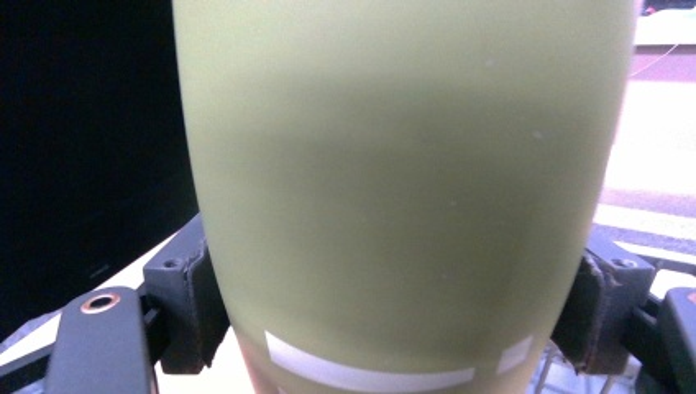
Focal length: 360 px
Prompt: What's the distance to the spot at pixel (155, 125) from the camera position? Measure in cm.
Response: 108.8 centimetres

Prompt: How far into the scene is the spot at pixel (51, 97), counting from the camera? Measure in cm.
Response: 82.3 centimetres

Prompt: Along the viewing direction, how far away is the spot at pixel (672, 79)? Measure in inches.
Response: 45.3 inches

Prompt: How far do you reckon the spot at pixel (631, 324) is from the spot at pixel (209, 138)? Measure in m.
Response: 0.085 metres

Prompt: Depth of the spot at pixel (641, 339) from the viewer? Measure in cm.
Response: 6.8 centimetres

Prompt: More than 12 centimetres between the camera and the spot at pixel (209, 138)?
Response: No

